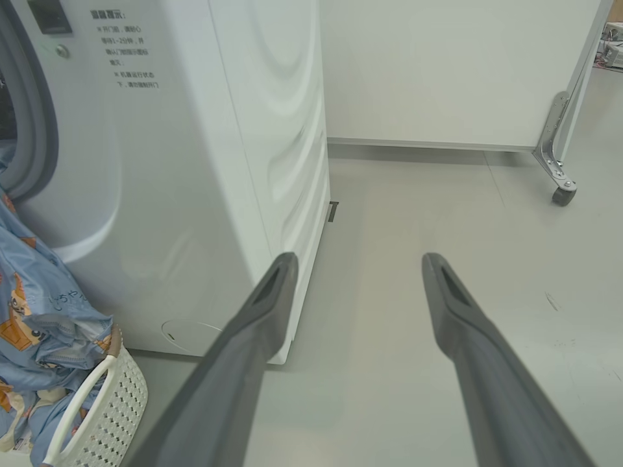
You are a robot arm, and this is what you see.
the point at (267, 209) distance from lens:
36.3 centimetres
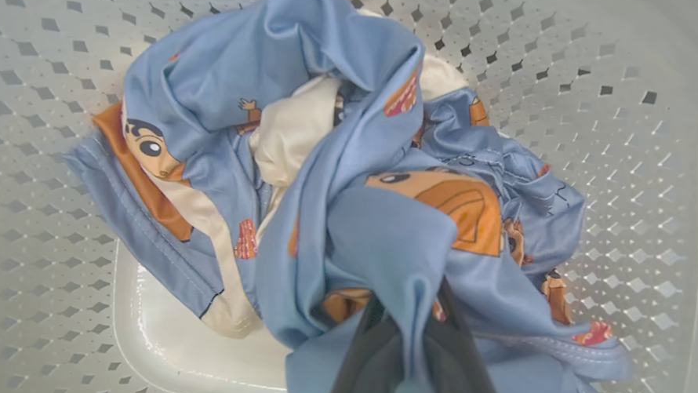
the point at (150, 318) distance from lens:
21.0 centimetres
